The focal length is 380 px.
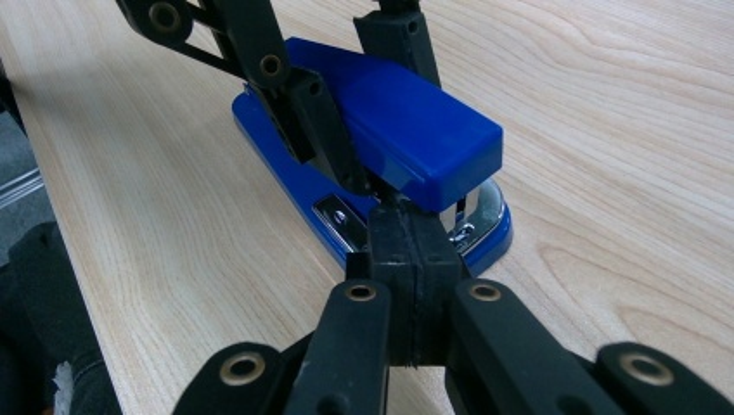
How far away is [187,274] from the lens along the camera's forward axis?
0.14 meters

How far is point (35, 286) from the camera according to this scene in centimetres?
22.2

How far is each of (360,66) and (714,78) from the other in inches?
6.50

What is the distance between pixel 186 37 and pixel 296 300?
8.4 cm

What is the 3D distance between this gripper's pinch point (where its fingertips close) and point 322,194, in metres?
0.04

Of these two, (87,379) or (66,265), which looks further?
(66,265)

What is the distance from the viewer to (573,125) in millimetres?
158

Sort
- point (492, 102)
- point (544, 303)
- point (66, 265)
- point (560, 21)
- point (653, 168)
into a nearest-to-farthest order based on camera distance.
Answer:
point (544, 303), point (653, 168), point (492, 102), point (560, 21), point (66, 265)

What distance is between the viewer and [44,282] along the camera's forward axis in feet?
0.73

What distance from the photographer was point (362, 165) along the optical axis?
107 mm

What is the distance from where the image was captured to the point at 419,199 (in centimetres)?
8.1

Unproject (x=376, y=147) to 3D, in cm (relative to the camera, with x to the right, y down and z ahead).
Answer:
(0.2, -1.4, 9.1)

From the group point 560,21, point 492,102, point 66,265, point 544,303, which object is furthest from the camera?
point 66,265

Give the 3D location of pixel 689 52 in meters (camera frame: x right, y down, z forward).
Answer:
(0.153, -0.073, 0.176)

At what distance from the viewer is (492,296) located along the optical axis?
0.06 m

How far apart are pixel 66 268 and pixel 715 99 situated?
1.129 feet

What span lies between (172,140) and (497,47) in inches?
6.78

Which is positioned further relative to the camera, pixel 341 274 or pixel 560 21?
pixel 560 21

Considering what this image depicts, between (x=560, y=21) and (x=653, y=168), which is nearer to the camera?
(x=653, y=168)

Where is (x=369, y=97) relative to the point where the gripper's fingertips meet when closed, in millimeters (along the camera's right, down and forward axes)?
(-8, -35, -14)

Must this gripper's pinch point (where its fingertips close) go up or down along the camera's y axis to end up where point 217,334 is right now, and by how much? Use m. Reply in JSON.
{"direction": "down", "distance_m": 0.035}

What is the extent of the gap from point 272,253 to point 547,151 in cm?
11.6

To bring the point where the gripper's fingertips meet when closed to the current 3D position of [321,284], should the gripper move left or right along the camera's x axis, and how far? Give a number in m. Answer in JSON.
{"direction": "left", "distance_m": 0.024}

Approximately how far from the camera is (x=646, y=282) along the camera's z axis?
0.381ft

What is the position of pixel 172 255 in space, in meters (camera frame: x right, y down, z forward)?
(-0.074, 0.018, 0.143)

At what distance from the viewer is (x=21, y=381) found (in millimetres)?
183

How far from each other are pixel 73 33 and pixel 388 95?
11.31 inches
